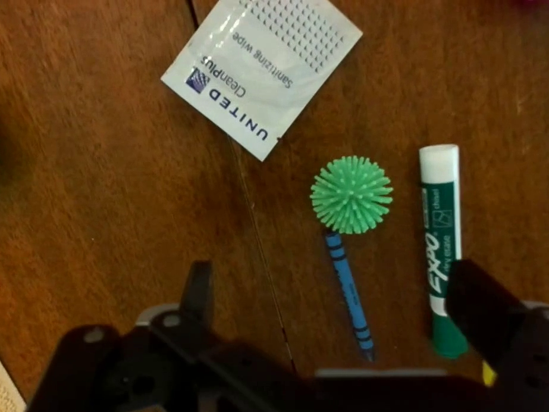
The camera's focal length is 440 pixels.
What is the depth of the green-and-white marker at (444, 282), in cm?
24.9
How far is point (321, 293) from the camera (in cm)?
25.1
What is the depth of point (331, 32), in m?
0.213
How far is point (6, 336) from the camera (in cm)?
24.3
